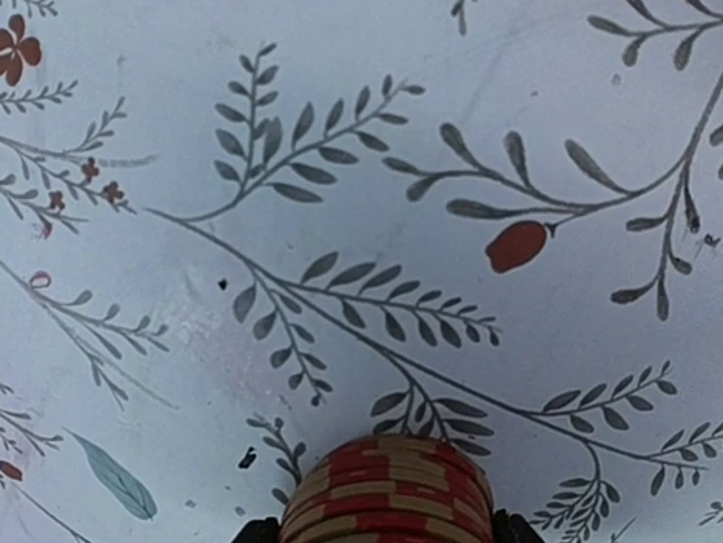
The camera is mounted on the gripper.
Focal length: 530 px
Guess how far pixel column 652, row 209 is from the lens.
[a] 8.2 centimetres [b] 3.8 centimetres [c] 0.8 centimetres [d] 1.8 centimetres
a
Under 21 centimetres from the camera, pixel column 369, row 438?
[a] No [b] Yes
b
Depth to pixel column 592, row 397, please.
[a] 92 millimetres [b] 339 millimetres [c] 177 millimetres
a
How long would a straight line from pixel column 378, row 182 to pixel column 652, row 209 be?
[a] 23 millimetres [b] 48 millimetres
b
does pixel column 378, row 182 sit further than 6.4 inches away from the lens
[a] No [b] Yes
a
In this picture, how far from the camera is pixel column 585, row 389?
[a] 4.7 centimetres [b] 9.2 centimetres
b
